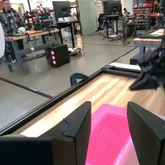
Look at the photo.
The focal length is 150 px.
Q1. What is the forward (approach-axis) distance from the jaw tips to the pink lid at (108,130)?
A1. 266mm

